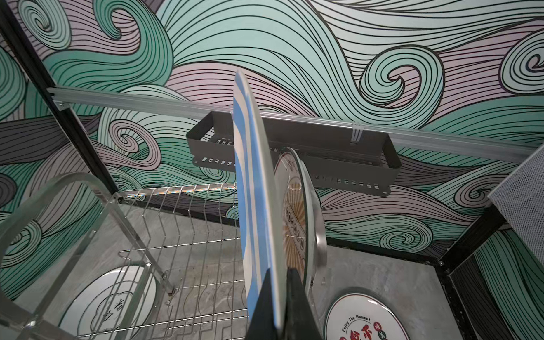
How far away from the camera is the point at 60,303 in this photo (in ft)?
1.735

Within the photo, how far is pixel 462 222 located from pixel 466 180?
0.145 m

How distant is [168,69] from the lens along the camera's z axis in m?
0.474

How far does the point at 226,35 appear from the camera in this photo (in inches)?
15.84

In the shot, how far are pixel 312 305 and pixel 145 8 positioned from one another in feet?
2.428

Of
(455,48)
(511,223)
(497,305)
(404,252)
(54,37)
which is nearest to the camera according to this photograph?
(455,48)

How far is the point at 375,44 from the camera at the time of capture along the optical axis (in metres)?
0.349

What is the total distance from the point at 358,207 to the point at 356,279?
191mm

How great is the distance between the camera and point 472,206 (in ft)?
1.606

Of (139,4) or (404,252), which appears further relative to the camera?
(404,252)

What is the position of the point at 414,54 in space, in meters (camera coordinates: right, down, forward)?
(0.260, -0.198, 0.342)

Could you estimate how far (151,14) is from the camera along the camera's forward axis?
41.2 cm

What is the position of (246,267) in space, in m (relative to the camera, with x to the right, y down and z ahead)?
(-0.019, 0.070, 0.154)

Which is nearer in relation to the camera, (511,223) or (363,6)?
(363,6)

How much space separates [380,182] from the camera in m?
0.335

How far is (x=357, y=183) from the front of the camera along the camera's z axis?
0.347 metres

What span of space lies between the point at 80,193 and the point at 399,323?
1013 millimetres

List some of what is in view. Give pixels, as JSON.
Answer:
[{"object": "dish rack", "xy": [187, 205]}, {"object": "sunburst plate", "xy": [295, 224]}, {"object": "upright striped plate", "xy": [253, 191]}]
